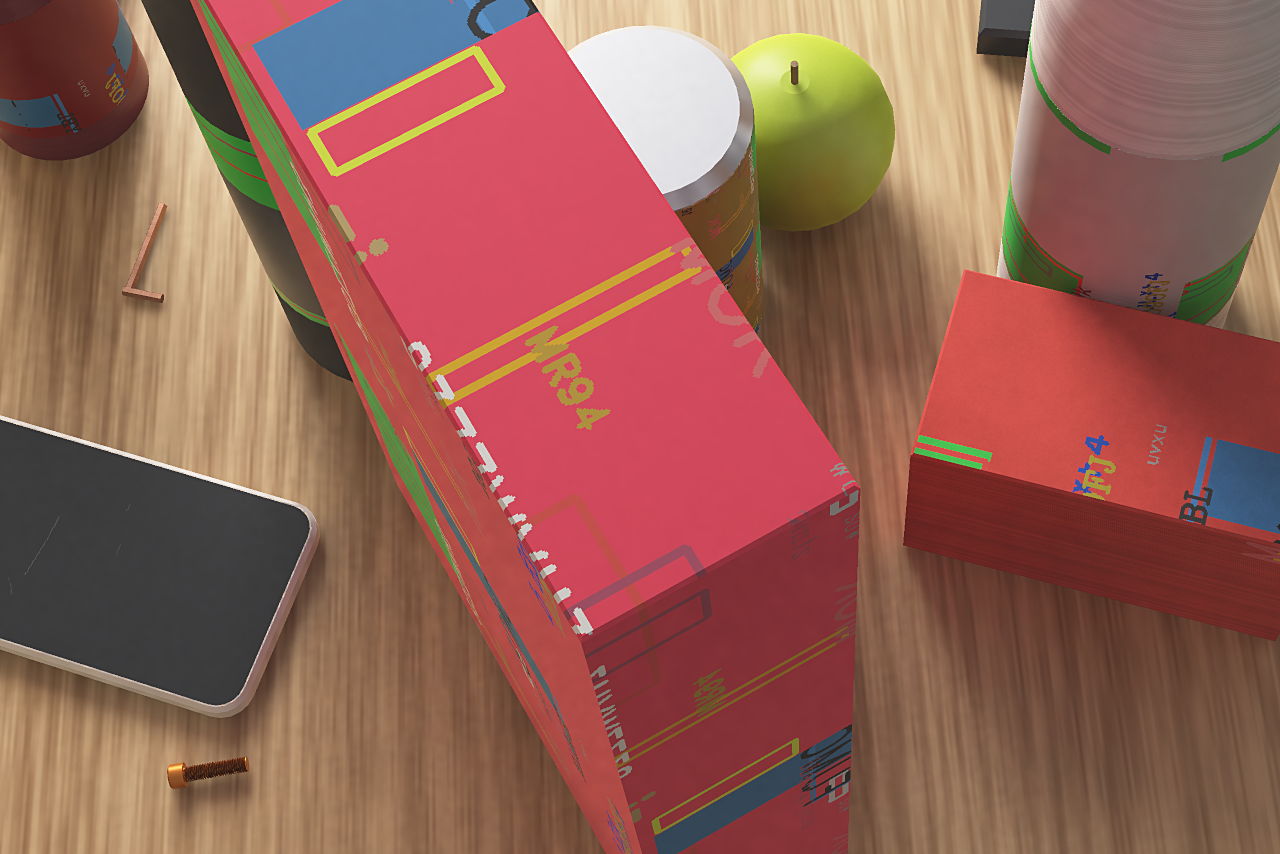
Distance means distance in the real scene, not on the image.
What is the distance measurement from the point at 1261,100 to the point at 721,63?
158mm

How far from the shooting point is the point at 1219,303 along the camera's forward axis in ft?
2.269

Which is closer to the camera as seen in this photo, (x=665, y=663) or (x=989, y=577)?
(x=665, y=663)

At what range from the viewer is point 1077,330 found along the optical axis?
666 mm

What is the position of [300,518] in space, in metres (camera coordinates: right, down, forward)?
(-0.110, 0.030, 0.728)

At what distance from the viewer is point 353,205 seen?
43.5cm

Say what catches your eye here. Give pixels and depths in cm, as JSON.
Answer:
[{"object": "hex key", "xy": [142, 260], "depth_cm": 78.1}]

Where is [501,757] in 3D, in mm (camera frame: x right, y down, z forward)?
(-43, 103, 697)

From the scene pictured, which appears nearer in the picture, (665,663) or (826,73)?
(665,663)

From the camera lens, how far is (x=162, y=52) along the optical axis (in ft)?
2.696

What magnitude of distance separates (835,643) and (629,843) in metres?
0.108

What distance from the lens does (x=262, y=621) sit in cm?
71.4

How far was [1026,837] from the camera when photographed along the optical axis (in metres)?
0.674

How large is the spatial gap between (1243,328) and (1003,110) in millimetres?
115

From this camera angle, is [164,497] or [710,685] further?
[164,497]

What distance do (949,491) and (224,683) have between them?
235 mm

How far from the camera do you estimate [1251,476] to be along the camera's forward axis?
2.107 ft

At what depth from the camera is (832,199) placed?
731mm
